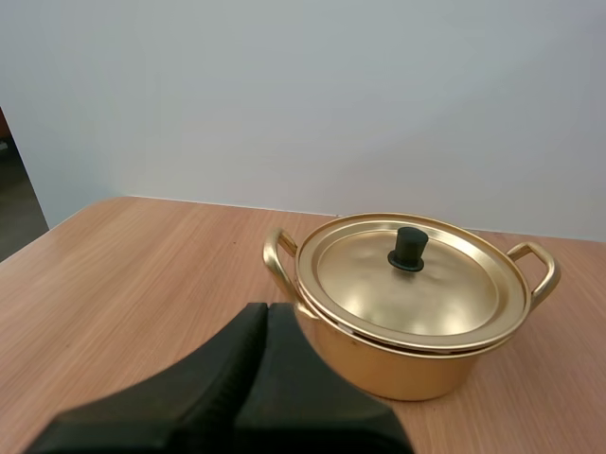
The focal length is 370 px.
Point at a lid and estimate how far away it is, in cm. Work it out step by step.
Location: (423, 286)
Edge pixels: (296, 255), (529, 309)
Apparent size = √((529 − 296)² + (309 − 255)²) = 239 px
Real size ≈ 16.0 cm
Distance from the camera = focal length × real size ÷ apparent size = 370 × 16.0 ÷ 239 = 24.8 cm
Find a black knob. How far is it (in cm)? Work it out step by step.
Location: (404, 257)
Edge pixels: (404, 270), (412, 227)
Apparent size = √((412 − 404)² + (270 − 227)²) = 44 px
Real size ≈ 3.1 cm
Distance from the camera = focal length × real size ÷ apparent size = 370 × 3.1 ÷ 44 = 26.1 cm
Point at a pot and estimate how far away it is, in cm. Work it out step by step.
Location: (402, 298)
Edge pixels: (273, 276), (513, 332)
Apparent size = √((513 − 273)² + (332 − 276)²) = 246 px
Real size ≈ 15.3 cm
Distance from the camera = focal length × real size ÷ apparent size = 370 × 15.3 ÷ 246 = 23.0 cm
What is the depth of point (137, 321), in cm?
30.9
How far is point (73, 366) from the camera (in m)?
0.265
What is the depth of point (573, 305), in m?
0.357
